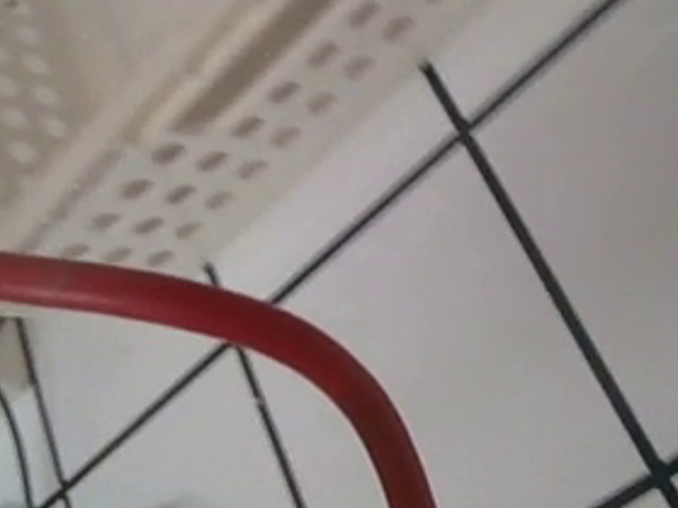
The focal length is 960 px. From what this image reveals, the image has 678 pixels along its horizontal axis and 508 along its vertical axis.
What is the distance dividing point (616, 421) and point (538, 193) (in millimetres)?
58

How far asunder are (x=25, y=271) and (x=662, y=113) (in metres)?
0.182

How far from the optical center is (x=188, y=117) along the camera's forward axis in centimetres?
22.8

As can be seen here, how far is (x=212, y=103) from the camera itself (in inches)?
8.99

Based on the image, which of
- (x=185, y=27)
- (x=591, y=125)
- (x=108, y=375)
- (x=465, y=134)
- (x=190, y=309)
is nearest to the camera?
(x=190, y=309)

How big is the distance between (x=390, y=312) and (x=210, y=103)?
7.6 centimetres

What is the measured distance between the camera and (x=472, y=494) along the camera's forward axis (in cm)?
23.8

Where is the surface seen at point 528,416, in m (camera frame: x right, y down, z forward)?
(0.046, 0.039, 0.230)

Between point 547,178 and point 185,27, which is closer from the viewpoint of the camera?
point 185,27

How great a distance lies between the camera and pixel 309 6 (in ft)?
0.688

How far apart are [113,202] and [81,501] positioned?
5.52 inches

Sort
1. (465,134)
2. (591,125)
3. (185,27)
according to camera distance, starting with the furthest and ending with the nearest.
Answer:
(465,134) → (591,125) → (185,27)

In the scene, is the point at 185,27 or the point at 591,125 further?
the point at 591,125

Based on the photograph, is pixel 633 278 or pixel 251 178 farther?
pixel 251 178

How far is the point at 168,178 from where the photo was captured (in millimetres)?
252

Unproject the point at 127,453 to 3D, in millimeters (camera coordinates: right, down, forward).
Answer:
(-70, 66, 329)

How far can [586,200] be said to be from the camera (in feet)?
0.741

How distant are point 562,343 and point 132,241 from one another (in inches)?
4.83

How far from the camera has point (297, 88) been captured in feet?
0.801

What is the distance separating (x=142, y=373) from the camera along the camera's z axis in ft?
1.079

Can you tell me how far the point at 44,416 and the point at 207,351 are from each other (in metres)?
0.090

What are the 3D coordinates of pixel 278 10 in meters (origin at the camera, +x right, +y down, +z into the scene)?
(-0.013, -0.051, 0.203)

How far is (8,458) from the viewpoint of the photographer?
0.376 m
